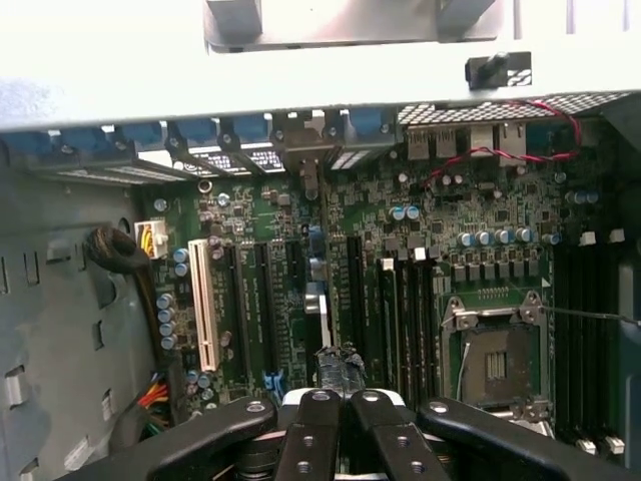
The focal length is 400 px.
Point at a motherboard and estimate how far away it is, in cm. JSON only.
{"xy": [413, 265], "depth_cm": 26.3}
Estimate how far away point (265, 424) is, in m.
0.089
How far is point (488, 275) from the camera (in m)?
0.267
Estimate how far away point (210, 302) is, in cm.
26.1
